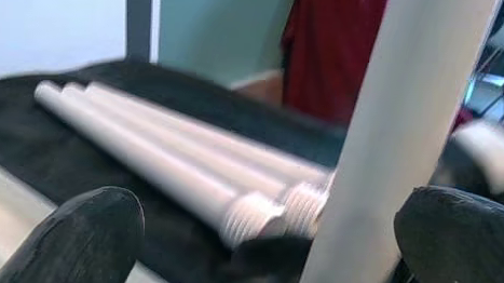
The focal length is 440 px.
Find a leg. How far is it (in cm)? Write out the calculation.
Pixel: (413, 108)
Edges: (360, 90), (450, 124)
Size in the image = √((450 - 360)² + (124 - 90)²) = 96 px
True size ≈ 3.3 cm
Depth = focal length × true size / size in the image = 440 × 3.3 / 96 = 15.1 cm
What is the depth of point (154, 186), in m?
0.40
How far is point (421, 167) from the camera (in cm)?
15.4
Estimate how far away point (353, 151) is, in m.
0.16
